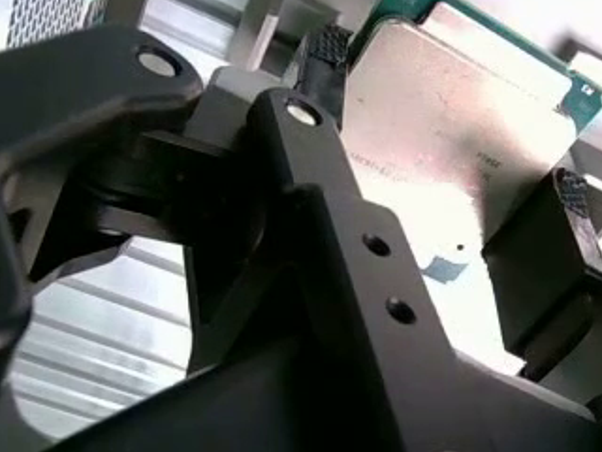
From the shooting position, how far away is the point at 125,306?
47.4 centimetres

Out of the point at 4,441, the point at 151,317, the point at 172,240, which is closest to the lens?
the point at 4,441

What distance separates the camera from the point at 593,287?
133mm

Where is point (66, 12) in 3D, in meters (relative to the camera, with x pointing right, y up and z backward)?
(-0.085, 0.078, -0.293)

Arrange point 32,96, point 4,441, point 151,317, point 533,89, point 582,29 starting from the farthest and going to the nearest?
point 151,317, point 582,29, point 533,89, point 32,96, point 4,441

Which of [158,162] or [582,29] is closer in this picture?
[158,162]

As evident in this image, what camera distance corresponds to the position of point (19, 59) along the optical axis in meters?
0.100

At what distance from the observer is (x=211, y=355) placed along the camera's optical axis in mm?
111

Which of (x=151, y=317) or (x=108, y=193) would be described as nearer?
(x=108, y=193)

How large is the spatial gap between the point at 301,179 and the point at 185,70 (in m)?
0.029

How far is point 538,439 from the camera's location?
8.8 centimetres

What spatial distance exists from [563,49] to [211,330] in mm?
301

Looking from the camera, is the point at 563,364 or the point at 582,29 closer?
the point at 563,364

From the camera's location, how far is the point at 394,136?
0.152 m

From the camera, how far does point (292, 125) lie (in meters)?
0.113

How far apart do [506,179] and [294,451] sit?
0.337 feet

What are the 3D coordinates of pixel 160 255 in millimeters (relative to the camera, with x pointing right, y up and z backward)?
(-81, -18, -450)

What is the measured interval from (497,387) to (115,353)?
435mm

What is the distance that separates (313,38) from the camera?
0.495 feet

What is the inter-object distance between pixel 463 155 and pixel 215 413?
9.9cm

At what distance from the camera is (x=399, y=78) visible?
147 mm

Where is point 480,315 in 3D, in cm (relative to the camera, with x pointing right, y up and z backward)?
(11.4, -5.6, -46.2)
